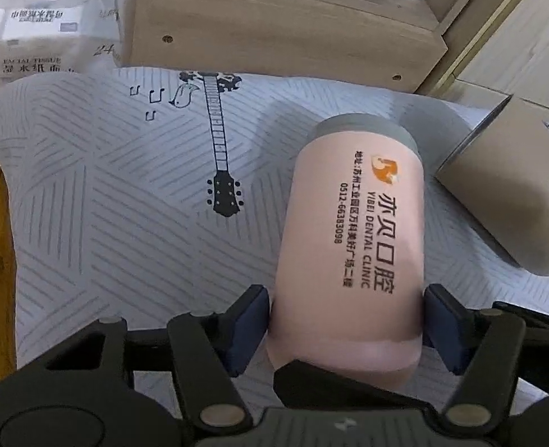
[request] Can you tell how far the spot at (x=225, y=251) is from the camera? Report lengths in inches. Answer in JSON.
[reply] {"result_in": 7.7}
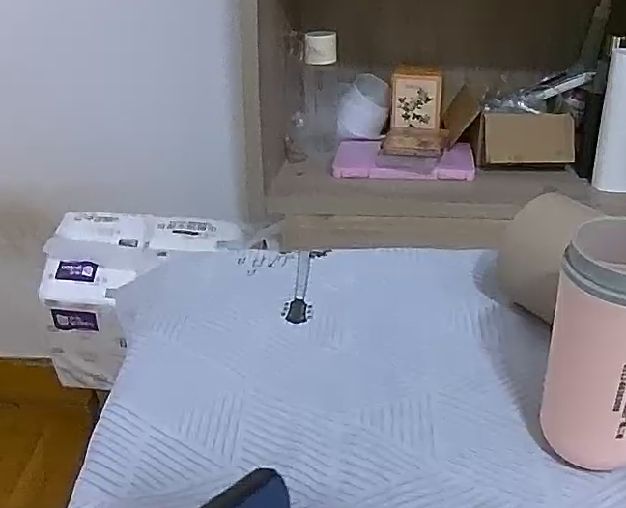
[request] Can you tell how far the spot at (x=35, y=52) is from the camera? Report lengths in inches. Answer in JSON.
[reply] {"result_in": 45.0}
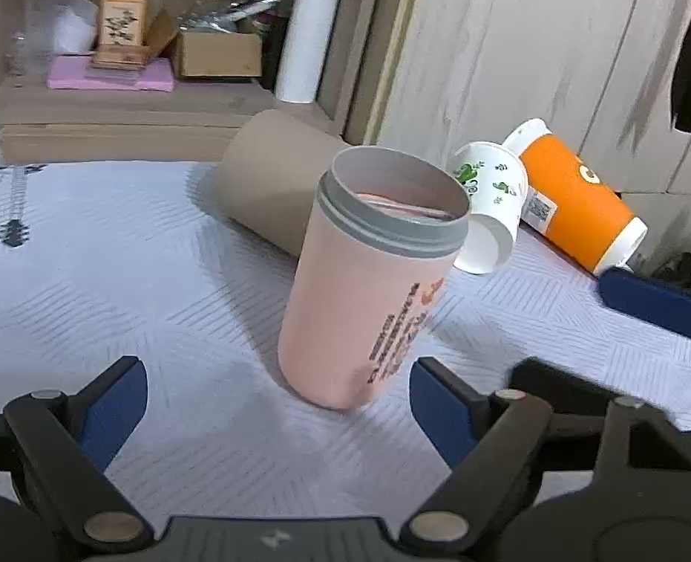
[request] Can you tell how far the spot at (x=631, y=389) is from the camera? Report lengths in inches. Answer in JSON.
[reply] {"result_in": 13.2}
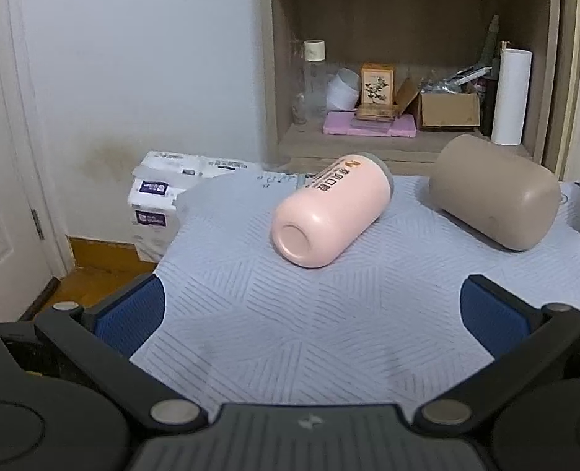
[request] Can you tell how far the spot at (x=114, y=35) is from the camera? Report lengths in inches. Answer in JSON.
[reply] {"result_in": 42.9}
